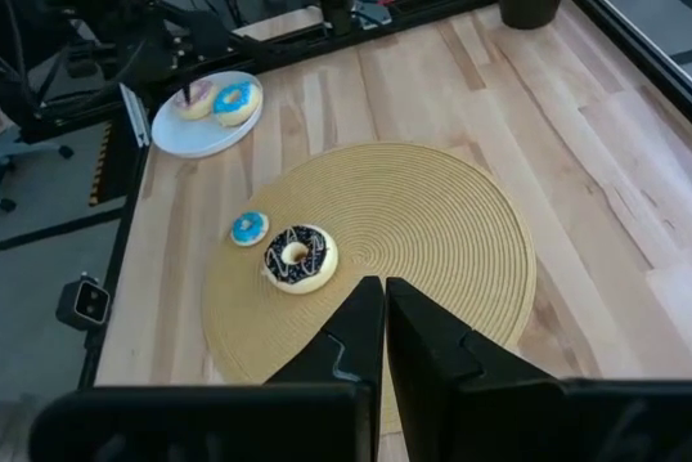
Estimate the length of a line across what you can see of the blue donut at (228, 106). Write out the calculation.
Real span ≈ 5.7 cm
Edges: (214, 102), (248, 94)
Apparent span = √((248 - 214)² + (102 - 94)²) = 35 px
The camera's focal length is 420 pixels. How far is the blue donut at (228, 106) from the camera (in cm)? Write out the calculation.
Distance from the camera = focal length · real span / apparent span = 420 · 5.7 / 35 = 68.4 cm
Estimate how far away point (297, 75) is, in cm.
71.7
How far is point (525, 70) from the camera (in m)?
0.590
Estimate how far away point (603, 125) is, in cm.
50.1
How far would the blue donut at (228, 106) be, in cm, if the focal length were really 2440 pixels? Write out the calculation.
Distance from the camera = focal length · real span / apparent span = 2440 · 5.7 / 35 = 397.4 cm
